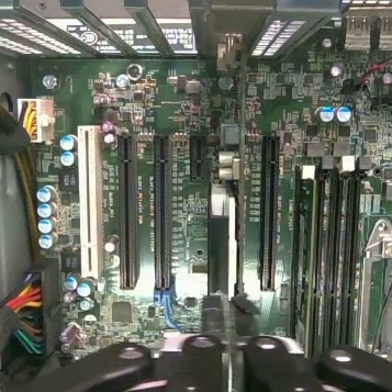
Query: Please determine how far apart the point at column 337, row 268 and the motherboard at column 186, row 191 are. Answer in mm.
Result: 101mm
Query: Work out how far the point at column 78, row 140 is from the point at column 300, row 114. Answer in mm.
Result: 125mm
Query: Where along the depth axis is the motherboard at column 186, row 191, counting from the camera? Answer in mm.
Result: 253mm
